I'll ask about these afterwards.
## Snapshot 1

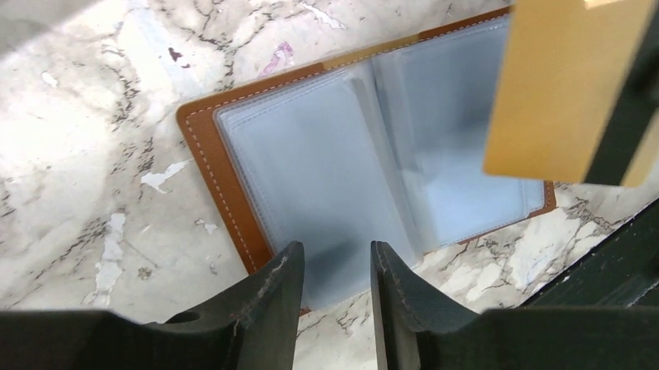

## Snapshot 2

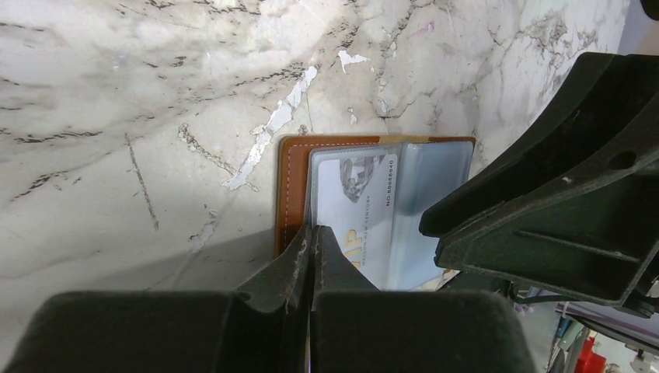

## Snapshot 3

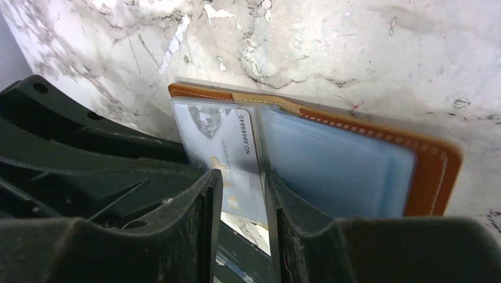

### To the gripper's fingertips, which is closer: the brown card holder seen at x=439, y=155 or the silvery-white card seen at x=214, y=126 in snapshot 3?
The silvery-white card

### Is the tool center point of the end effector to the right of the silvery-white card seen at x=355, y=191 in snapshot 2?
No

